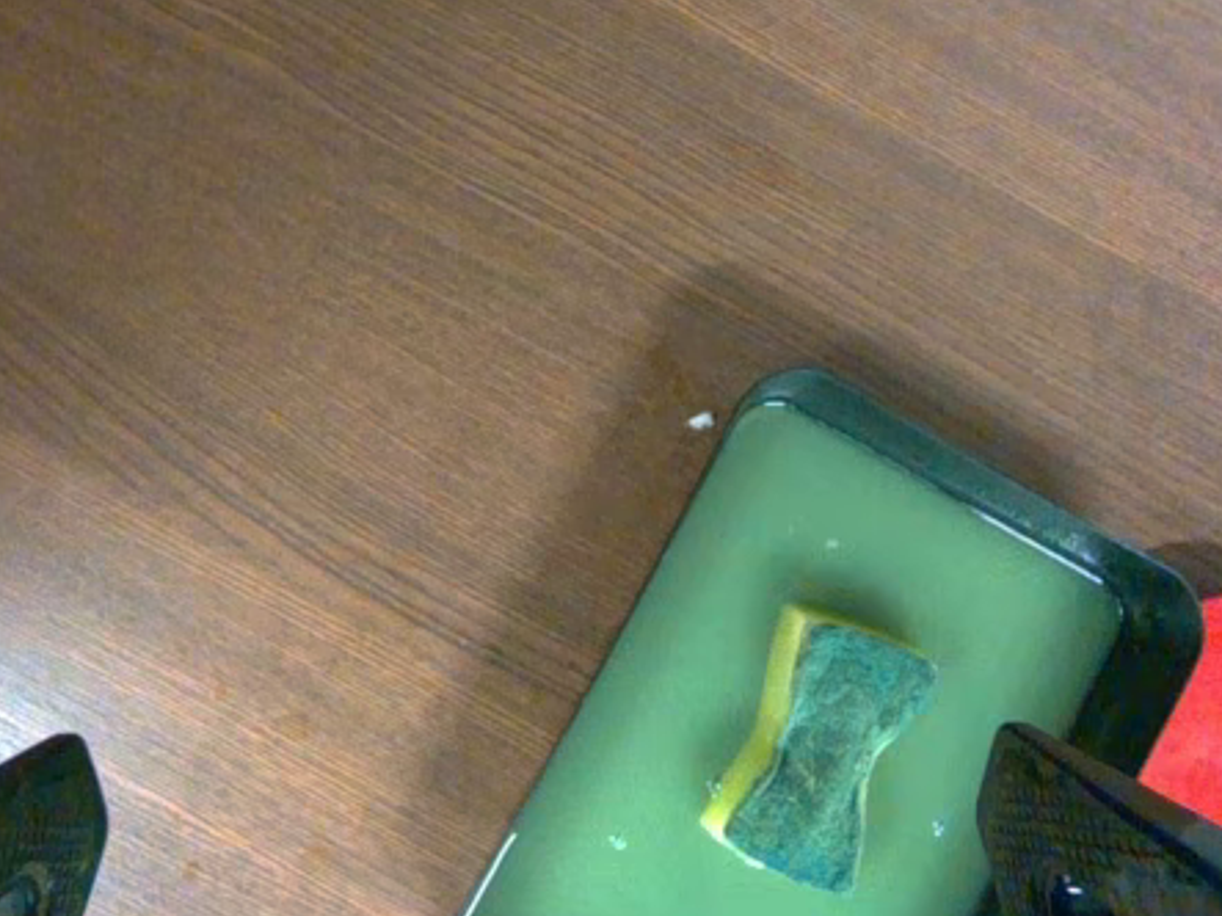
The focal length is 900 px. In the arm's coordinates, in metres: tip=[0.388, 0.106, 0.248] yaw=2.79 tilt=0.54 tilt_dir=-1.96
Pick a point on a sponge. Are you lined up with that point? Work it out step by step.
Sponge: pixel (850, 682)
Going straight down, the gripper lands at: (530, 603)
Offset right in the picture: about 0.116 m
Offset up in the picture: about -0.027 m
Picture right, in the arm's axes = (cos(yaw), sin(yaw)) = (cos(2.79), sin(2.79)) = (-0.939, 0.344)
Picture up, in the arm's axes = (-sin(yaw), cos(yaw)) = (-0.344, -0.939)
Move = offset right * picture right + offset up * picture up = 0.116 * (-0.939, 0.344) + (-0.027) * (-0.344, -0.939) = (-0.100, 0.065) m
Target = tip + move = (0.388, 0.106) + (-0.100, 0.065) = (0.288, 0.171) m
Distance to move = sqrt((-0.100)^2 + 0.065^2) = 0.119 m
Lined up (within 0.02 m)? 0.119 >= 0.02, so no
